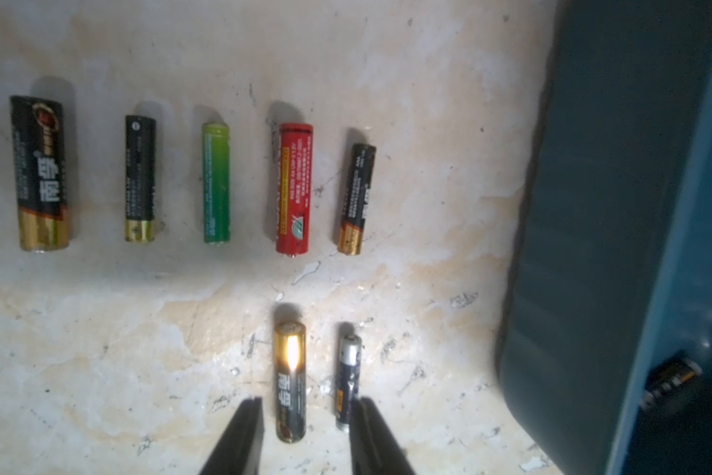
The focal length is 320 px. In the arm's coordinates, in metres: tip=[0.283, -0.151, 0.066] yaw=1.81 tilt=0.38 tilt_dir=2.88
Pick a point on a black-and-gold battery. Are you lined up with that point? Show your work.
Black-and-gold battery: pixel (289, 330)
Spot straight below the gripper: (296, 344)
Gap right in the picture: about -0.002 m
Gap up in the picture: about 0.005 m
Picture right, in the arm's axes = (cos(yaw), sin(yaw)) = (cos(1.81), sin(1.81)) = (-0.237, 0.972)
Picture up, in the arm's axes = (-sin(yaw), cos(yaw)) = (-0.972, -0.237)
Move = gap right * picture right + gap up * picture up = -0.002 * (-0.237, 0.972) + 0.005 * (-0.972, -0.237) = (-0.004, -0.003) m
Target = tip + move = (0.283, -0.151) + (-0.004, -0.003) = (0.279, -0.154) m
Distance to move = sqrt((-0.004)^2 + (-0.003)^2) = 0.005 m
Lined up (within 0.02 m)? 0.005 < 0.02, so yes
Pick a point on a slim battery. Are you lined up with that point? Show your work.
Slim battery: pixel (215, 133)
Spot straight below the gripper: (296, 344)
Gap right in the picture: about -0.029 m
Gap up in the picture: about 0.079 m
Picture right, in the arm's axes = (cos(yaw), sin(yaw)) = (cos(1.81), sin(1.81)) = (-0.237, 0.972)
Picture up, in the arm's axes = (-sin(yaw), cos(yaw)) = (-0.972, -0.237)
Move = gap right * picture right + gap up * picture up = -0.029 * (-0.237, 0.972) + 0.079 * (-0.972, -0.237) = (-0.070, -0.047) m
Target = tip + move = (0.283, -0.151) + (-0.070, -0.047) = (0.213, -0.198) m
Distance to move = sqrt((-0.070)^2 + (-0.047)^2) = 0.084 m
Lined up (within 0.02 m)? 0.084 >= 0.02, so no
